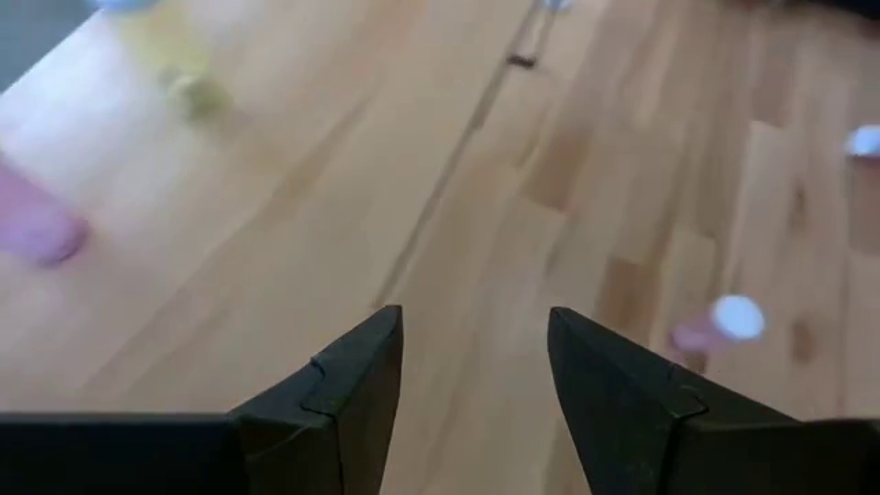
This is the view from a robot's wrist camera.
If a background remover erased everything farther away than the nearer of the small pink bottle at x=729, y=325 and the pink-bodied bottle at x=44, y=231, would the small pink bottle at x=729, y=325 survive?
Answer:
no
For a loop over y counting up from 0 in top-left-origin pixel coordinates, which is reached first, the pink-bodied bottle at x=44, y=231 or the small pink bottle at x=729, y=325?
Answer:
the pink-bodied bottle
